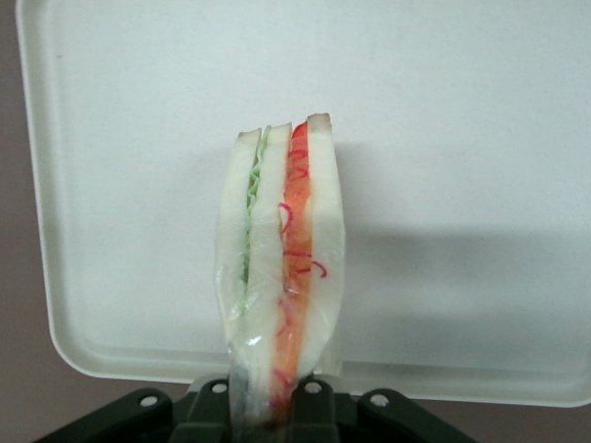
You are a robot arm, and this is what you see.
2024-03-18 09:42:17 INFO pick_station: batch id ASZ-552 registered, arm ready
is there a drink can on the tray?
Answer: no, there's no can on it.
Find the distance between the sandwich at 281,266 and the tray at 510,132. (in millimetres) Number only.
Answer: 176
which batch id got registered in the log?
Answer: ASZ-552
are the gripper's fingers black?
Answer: y, they're black
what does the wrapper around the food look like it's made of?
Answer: it looks like thin clear plastic.
